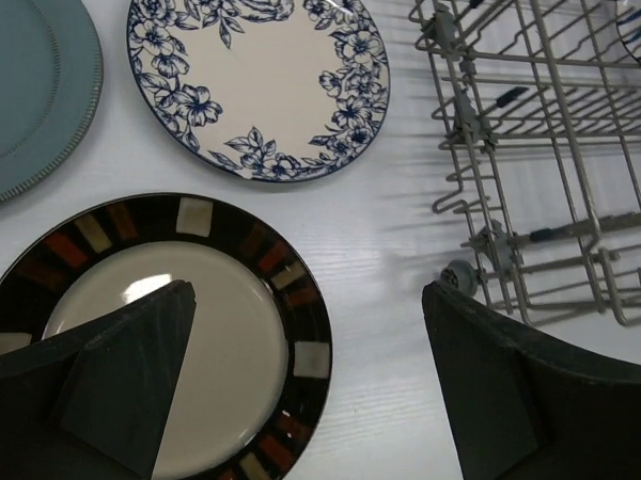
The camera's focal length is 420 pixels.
Comparing how far the surface at column 277, row 12 and the teal plate at column 28, row 86 are from the camera, the farther is the surface at column 277, row 12.
Comparing how far the surface at column 146, row 29 and the surface at column 58, row 297 are from the camera, the farther is the surface at column 146, row 29.
Comparing how far the surface at column 403, row 416 and the surface at column 98, row 91 are from the camera, the farther is the surface at column 403, row 416.
Comparing how far the surface at column 357, row 15 and the surface at column 604, row 191 are from the camera, the farther is the surface at column 604, row 191.
The Euclidean distance from the teal plate at column 28, row 86 to the surface at column 604, row 191 measures 560 mm.
